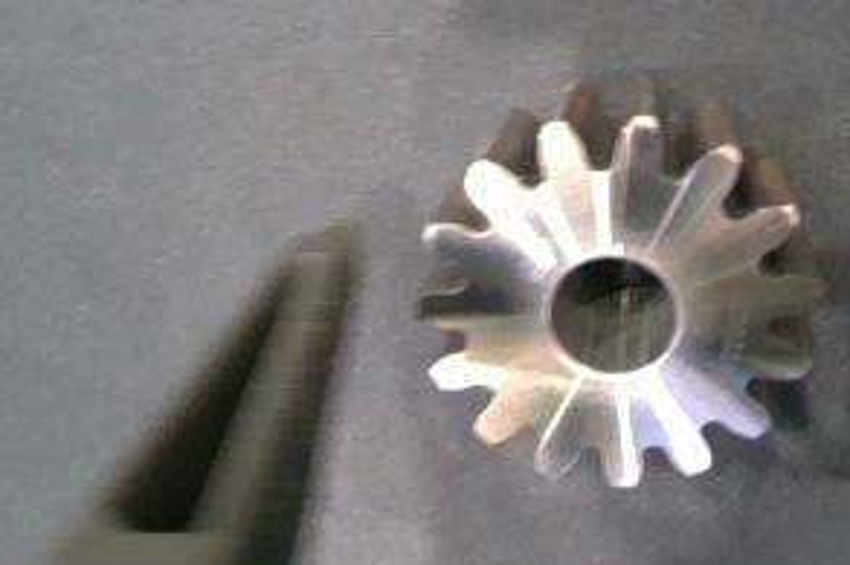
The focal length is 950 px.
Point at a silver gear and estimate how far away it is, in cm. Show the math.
Pixel: (613, 305)
Endpoints: (430, 311), (821, 292)
Apparent span = sqrt((821 - 430)^2 + (311 - 292)^2) = 391 px
Real span ≈ 4.6 cm
Distance = focal length * real span / apparent span = 950 * 4.6 / 391 = 11.2 cm
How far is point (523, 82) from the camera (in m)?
0.14
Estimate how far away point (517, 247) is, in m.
0.11
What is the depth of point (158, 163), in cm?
15.4
